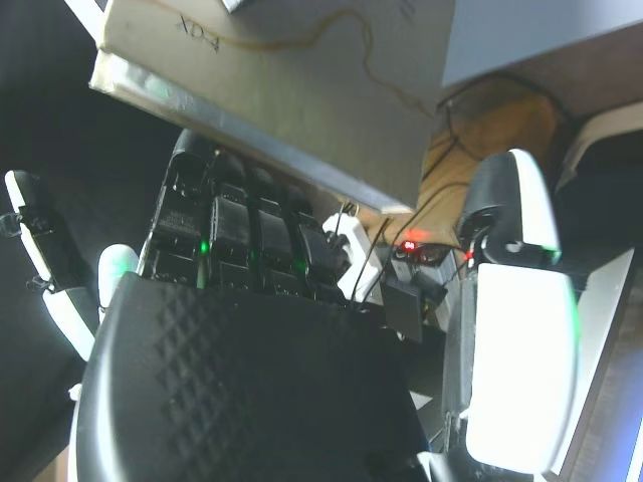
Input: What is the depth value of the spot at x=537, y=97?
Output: 25.4 in
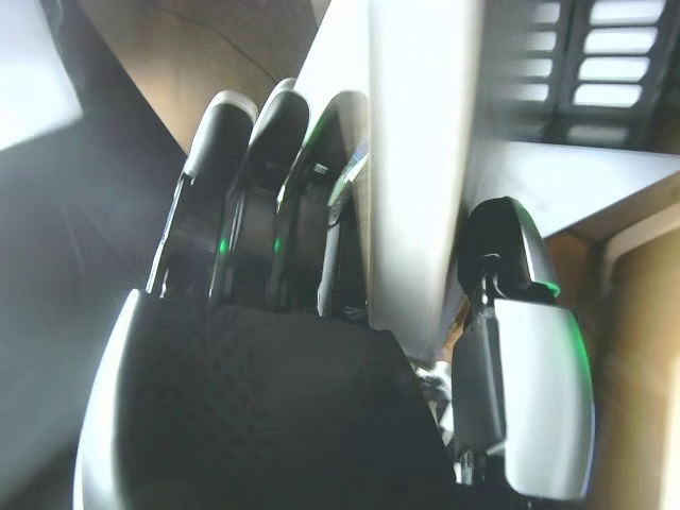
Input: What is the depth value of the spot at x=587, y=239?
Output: 34.9 in
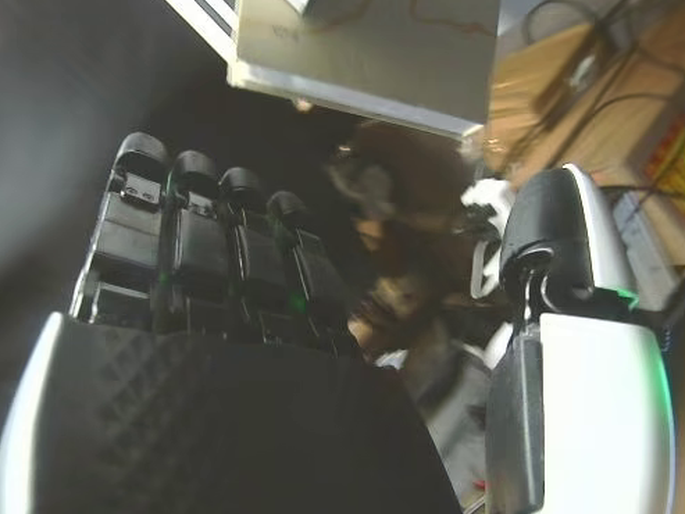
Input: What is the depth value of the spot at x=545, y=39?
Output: 45.5 in
